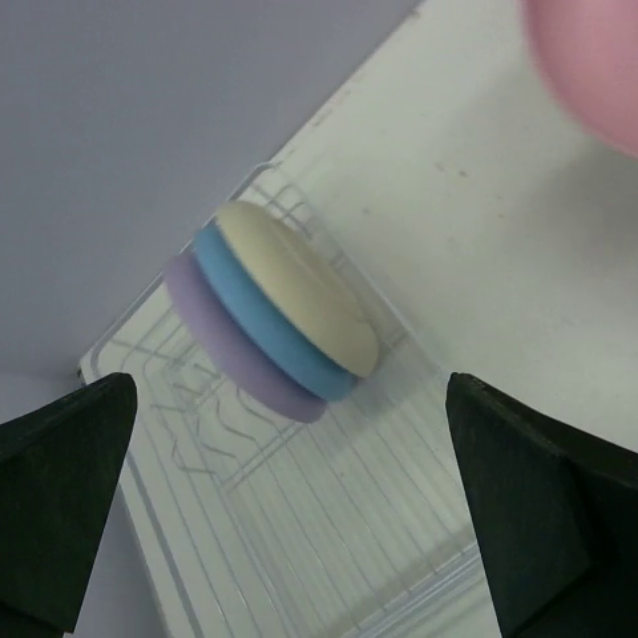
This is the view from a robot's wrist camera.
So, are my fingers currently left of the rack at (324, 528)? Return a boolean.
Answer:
true
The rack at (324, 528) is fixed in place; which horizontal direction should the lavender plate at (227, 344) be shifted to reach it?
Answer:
right
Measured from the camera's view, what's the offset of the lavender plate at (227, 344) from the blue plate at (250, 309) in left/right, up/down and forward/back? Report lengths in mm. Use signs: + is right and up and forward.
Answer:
-18, -26, +11
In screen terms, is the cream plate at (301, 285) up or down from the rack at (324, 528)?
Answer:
up
